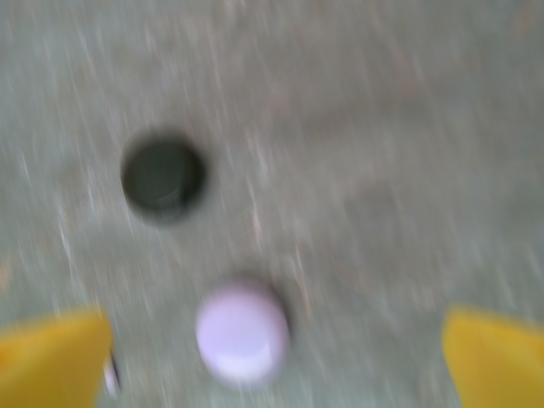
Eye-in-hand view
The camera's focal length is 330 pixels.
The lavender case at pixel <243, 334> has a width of 4.9 cm.
